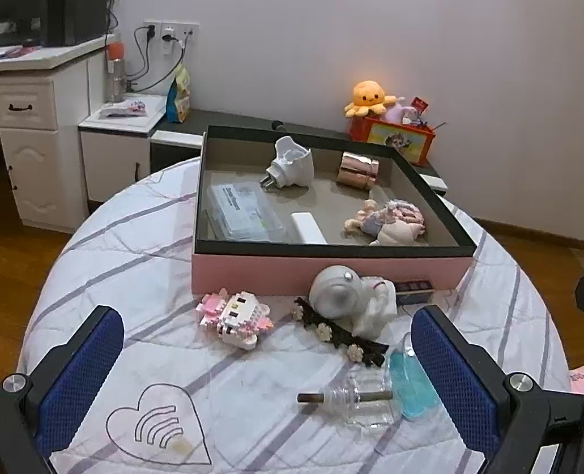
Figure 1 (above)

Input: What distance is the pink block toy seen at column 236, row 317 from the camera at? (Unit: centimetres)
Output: The depth is 25 cm.
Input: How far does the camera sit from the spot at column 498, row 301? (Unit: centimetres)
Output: It's 35 cm away.
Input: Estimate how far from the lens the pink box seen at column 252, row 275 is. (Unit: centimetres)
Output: The depth is 28 cm.
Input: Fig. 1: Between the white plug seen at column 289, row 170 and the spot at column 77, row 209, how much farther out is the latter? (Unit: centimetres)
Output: Just about 79 cm.
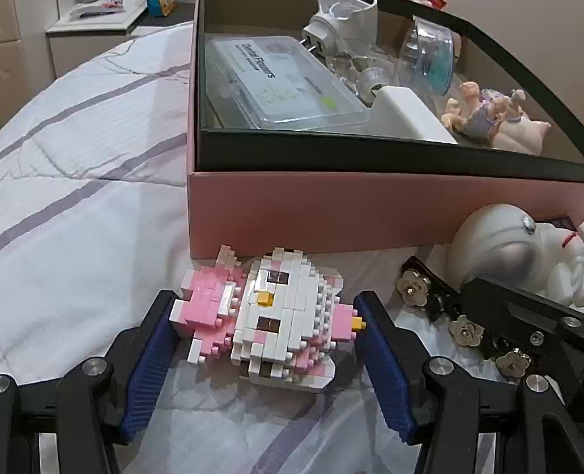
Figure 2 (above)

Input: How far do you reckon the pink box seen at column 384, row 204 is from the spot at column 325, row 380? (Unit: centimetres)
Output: I get 6 cm.
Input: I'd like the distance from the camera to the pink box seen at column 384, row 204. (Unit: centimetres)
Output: The camera is 12 cm from the pink box seen at column 384, row 204.
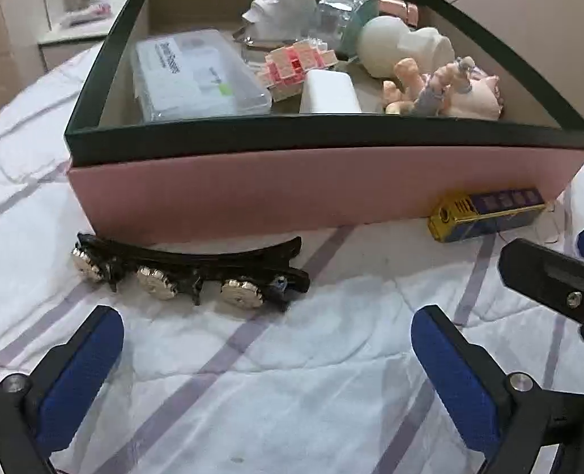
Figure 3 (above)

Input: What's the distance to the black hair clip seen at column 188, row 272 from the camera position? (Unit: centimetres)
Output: I'd estimate 12 cm.
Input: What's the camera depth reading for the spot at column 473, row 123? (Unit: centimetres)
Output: The spot at column 473, row 123 sits about 12 cm away.
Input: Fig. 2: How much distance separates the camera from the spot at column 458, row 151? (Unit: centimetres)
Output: Roughly 11 cm.
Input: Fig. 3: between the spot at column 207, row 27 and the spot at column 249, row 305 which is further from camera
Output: Looks like the spot at column 207, row 27.
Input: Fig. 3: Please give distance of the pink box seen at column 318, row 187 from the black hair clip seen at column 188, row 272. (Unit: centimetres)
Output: Roughly 6 cm in a straight line.
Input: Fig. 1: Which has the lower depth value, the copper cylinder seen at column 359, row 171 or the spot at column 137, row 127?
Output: The copper cylinder seen at column 359, row 171 sits closer.
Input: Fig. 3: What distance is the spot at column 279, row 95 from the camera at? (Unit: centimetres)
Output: Approximately 17 cm.
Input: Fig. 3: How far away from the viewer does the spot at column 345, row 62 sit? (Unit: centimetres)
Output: It's roughly 24 cm from the lens.
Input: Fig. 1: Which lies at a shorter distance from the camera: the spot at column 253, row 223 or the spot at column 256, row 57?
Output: Closer: the spot at column 253, row 223
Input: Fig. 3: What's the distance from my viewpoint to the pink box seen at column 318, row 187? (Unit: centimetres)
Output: It's 13 cm away.
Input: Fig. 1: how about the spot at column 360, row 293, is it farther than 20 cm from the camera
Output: Yes.
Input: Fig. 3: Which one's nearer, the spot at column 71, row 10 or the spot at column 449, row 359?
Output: Should be the spot at column 449, row 359.
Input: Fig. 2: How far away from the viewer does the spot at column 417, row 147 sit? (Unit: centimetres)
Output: Looks like 11 cm.
